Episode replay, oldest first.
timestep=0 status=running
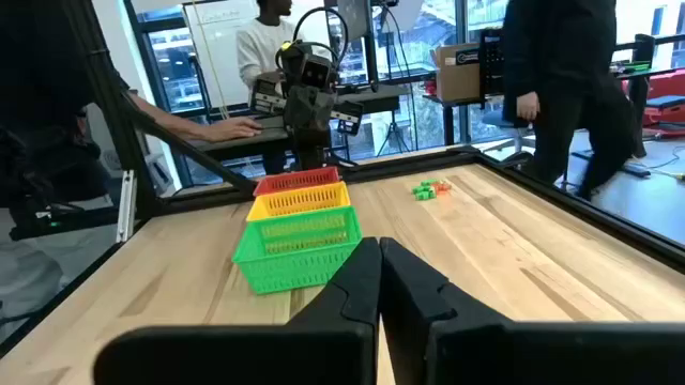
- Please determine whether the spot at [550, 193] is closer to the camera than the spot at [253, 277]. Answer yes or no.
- no
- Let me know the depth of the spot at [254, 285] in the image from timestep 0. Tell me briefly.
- Its depth is about 16.2 inches.
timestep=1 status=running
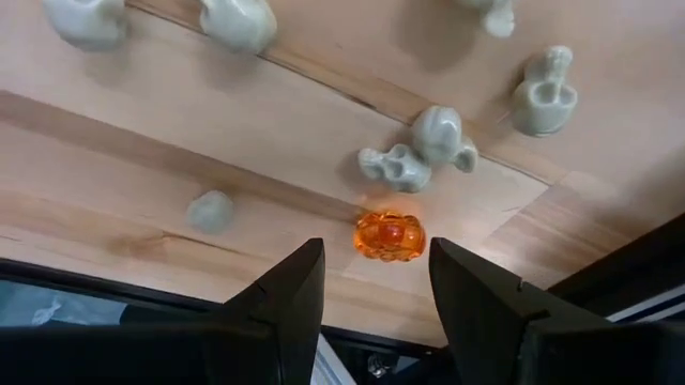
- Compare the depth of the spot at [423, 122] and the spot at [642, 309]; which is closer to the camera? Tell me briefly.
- The spot at [423, 122] is in front.
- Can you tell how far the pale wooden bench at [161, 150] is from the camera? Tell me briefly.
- Approximately 3.8 inches.
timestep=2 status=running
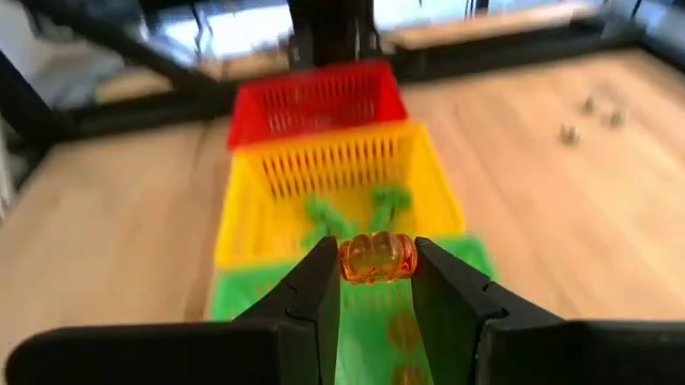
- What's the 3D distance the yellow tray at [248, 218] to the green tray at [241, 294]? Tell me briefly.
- Straight line: 2.7 inches.
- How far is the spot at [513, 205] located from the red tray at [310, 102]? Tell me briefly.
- It comes to 8.8 inches.
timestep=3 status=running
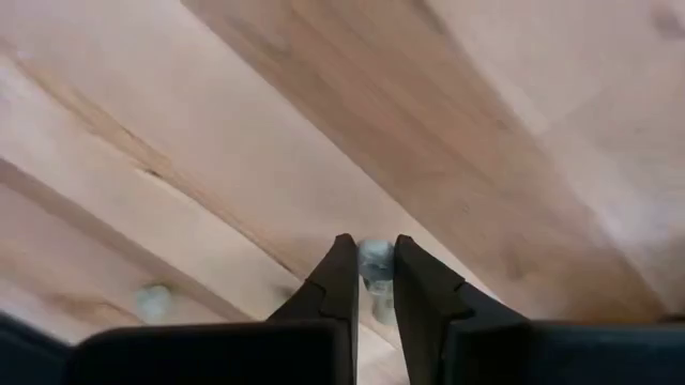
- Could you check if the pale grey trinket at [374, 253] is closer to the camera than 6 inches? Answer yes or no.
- yes
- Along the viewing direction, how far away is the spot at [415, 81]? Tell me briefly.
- Around 3.7 inches.
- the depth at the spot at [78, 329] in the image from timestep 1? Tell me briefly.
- About 1.4 inches from the camera.
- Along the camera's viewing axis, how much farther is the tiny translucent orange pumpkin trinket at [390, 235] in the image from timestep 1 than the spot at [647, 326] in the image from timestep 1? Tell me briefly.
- Depth difference is 2.8 inches.
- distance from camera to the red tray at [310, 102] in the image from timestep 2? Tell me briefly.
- 14.6 inches, roughly.
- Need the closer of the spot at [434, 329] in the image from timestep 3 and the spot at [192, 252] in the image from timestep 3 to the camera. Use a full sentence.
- Pretty sure it's the spot at [434, 329] in the image from timestep 3.
